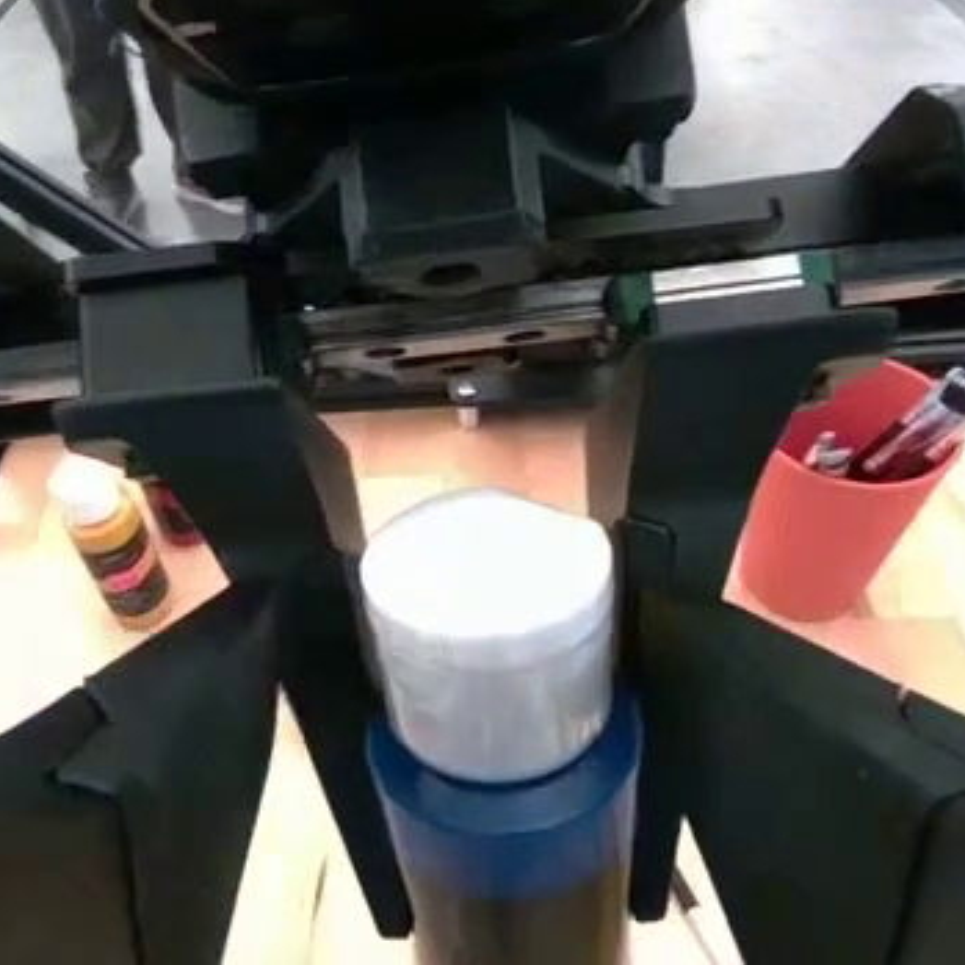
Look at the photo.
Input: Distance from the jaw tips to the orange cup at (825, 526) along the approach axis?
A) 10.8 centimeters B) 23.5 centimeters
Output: B
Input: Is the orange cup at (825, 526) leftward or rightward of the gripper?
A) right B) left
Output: A
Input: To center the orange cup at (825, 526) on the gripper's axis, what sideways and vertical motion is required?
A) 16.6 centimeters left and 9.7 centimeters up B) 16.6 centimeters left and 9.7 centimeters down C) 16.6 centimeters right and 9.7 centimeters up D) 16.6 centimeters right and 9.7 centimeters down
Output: D
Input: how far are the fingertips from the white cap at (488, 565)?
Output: 1.9 centimeters
